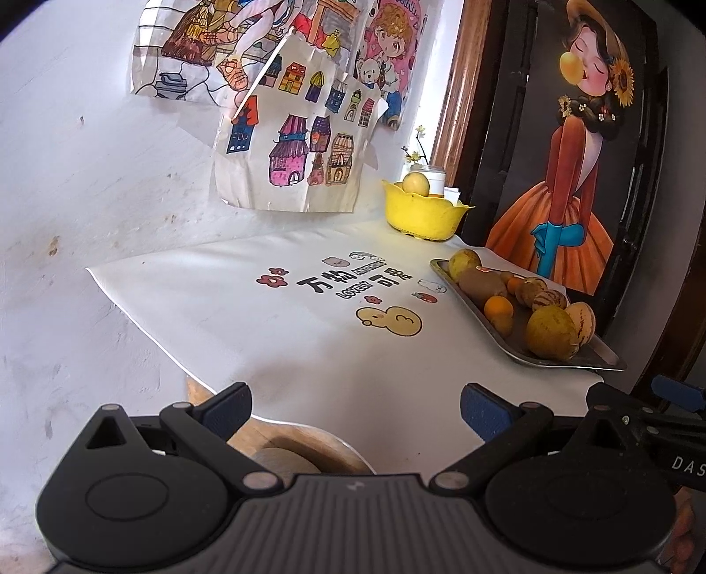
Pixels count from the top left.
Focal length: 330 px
How far from the camera would you say the spot at (109, 108) is? Tell me briefly.
0.201 metres, roughly.
How far from the camera would you say the spot at (191, 435) is? Tell me briefly.
0.073 metres, roughly.
How far from the camera would you say the spot at (321, 220) is? Tell me briefly.
0.587 metres, roughly.
